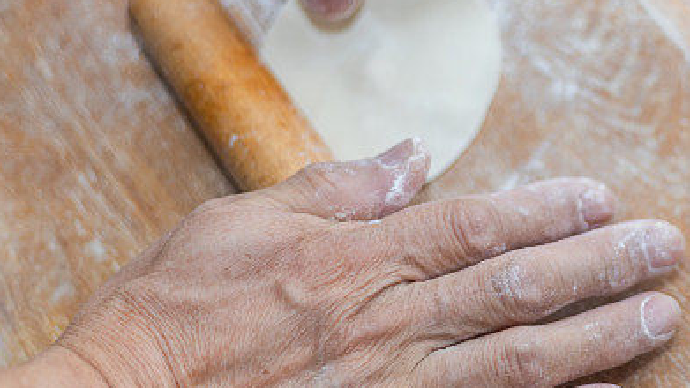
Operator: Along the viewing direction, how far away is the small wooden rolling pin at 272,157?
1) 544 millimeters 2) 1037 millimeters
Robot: 1) 544 millimeters
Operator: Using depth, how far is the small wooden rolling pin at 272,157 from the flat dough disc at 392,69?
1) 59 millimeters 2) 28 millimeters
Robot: 1) 59 millimeters
